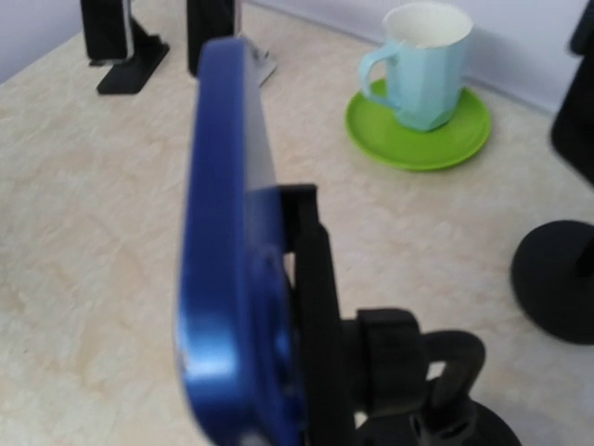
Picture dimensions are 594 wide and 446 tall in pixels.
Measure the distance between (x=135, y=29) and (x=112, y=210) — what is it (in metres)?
0.301

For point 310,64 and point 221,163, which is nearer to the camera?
point 221,163

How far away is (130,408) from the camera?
346 millimetres

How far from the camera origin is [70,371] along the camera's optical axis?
0.372 metres

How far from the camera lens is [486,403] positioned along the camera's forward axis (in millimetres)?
313

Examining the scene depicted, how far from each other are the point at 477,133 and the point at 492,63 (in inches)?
4.97

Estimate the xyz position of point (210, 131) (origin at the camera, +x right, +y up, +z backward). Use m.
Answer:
(-0.012, 0.013, -0.066)

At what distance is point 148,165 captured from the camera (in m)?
0.514

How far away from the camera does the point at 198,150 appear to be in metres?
0.064

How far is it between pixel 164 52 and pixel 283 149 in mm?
290

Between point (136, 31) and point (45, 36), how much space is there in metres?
0.262

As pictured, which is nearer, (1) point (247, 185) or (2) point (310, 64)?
(1) point (247, 185)

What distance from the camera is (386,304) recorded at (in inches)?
14.70

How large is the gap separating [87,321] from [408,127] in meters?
0.368

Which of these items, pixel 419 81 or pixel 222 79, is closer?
pixel 222 79

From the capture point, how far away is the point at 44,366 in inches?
14.83

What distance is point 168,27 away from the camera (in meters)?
0.712

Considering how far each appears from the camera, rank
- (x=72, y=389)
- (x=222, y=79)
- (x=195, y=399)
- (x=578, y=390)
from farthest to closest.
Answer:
1. (x=72, y=389)
2. (x=578, y=390)
3. (x=222, y=79)
4. (x=195, y=399)

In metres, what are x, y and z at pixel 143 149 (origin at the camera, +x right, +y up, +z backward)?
(-0.173, 0.086, -0.532)

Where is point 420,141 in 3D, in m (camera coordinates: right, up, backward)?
(0.131, 0.083, -0.470)

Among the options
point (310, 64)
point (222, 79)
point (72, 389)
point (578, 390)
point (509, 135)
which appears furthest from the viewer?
point (310, 64)

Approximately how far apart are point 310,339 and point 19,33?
0.866 metres

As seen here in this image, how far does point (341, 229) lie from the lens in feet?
1.395
